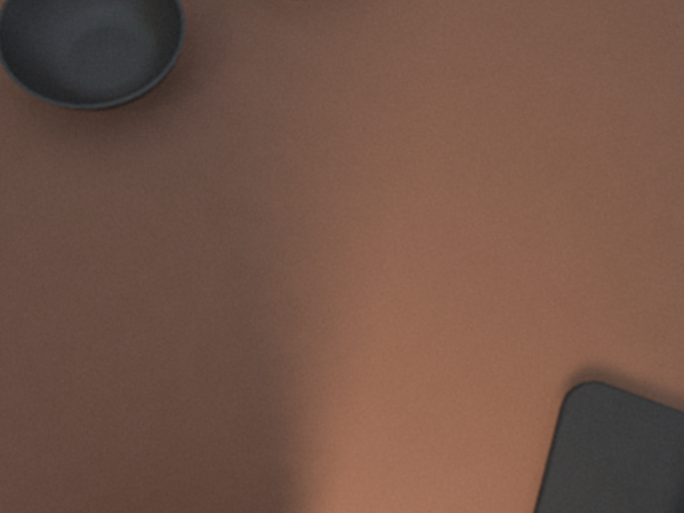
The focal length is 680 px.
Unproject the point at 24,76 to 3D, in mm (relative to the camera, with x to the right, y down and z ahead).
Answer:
(-243, -138, 536)

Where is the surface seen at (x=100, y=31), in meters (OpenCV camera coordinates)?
(-0.201, -0.188, 0.580)

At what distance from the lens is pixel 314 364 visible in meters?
0.499

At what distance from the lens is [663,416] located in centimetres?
48.3

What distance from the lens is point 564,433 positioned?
477 millimetres

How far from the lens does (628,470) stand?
1.542 feet

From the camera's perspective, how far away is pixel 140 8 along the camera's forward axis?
1.893 ft

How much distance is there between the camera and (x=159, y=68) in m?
0.562

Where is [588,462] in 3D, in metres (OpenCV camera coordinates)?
(0.176, 0.147, 0.471)

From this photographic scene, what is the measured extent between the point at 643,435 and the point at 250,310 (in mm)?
302

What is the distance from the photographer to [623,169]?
558mm

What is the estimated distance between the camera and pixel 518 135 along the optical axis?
565mm

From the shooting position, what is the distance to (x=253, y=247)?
0.527 meters
